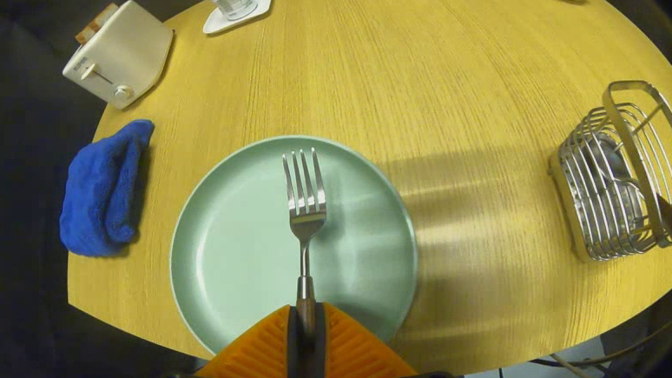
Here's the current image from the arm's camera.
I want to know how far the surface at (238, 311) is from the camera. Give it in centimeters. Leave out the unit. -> 21.0
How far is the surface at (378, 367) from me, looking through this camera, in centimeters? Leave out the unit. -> 8.2
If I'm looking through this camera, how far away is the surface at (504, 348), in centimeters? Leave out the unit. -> 14.3
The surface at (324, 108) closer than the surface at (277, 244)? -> nope
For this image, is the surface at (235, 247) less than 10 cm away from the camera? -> nope
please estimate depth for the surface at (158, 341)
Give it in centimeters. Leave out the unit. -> 22.9
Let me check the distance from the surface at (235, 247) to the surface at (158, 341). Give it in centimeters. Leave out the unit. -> 17.6
